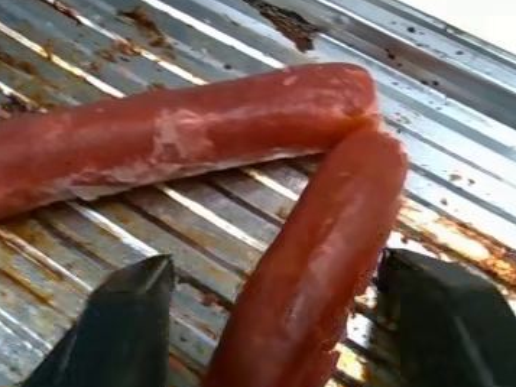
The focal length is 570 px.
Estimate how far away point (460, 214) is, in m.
0.110
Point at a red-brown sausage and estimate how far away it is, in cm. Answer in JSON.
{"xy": [272, 361], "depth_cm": 8.4}
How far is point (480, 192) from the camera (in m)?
0.112
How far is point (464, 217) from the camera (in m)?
0.110
